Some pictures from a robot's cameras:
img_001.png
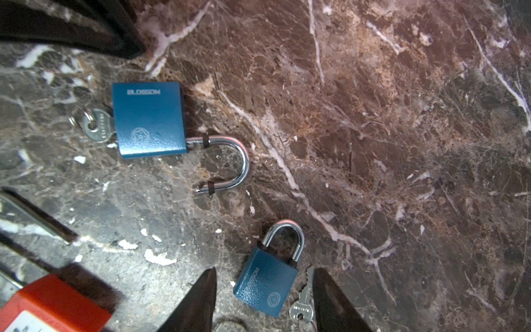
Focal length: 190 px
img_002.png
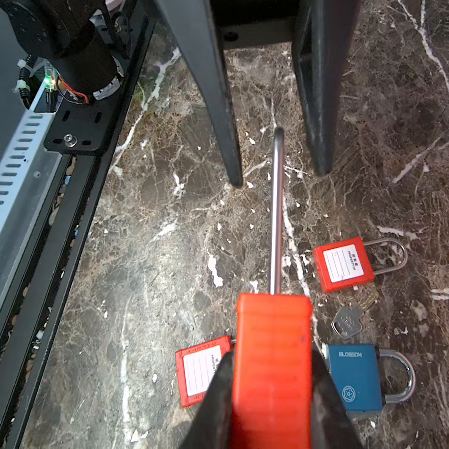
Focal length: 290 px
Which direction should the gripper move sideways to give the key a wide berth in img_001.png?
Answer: Right.
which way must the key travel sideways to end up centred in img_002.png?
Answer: Left.
